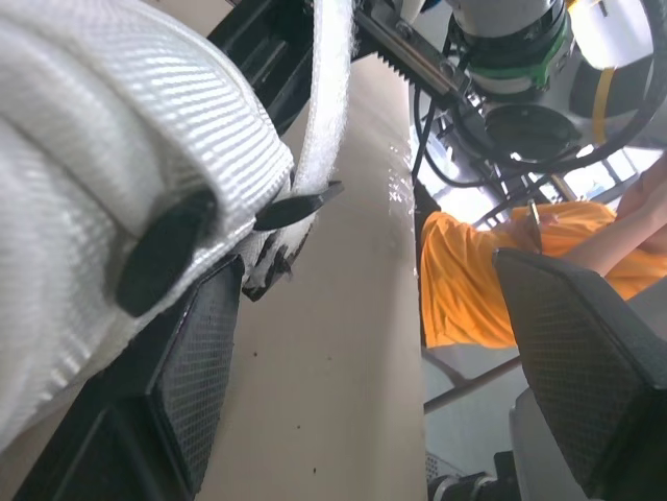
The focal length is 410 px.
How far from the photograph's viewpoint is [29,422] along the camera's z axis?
0.061 meters

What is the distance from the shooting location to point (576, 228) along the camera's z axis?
0.932 metres

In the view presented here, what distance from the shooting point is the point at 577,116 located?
0.875ft

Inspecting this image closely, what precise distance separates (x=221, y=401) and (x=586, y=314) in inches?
2.70

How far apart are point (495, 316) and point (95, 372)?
93.6 cm

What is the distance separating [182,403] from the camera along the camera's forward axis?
6.3 cm

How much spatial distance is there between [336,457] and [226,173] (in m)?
0.113

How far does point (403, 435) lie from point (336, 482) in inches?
1.85

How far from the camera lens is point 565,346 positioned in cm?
7.1

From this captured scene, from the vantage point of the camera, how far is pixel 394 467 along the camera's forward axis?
0.157m

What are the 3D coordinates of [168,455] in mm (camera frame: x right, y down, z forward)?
(-25, 31, 61)

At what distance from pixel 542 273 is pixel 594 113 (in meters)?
0.241

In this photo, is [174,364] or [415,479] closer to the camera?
[174,364]

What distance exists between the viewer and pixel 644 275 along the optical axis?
869mm

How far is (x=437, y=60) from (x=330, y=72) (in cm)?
6.3

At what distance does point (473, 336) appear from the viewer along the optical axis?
0.938 m

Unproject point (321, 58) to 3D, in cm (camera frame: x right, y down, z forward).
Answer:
(-0.3, -3.8, 8.4)

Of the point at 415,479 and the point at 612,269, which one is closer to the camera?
the point at 415,479

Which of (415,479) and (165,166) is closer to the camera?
(165,166)

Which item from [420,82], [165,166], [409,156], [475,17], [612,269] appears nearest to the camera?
[165,166]

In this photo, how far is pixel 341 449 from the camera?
143mm

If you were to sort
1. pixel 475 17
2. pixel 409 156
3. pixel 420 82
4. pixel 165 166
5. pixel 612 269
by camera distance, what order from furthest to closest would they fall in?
pixel 612 269, pixel 409 156, pixel 475 17, pixel 420 82, pixel 165 166

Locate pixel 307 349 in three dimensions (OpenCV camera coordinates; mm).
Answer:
(-11, 40, 161)
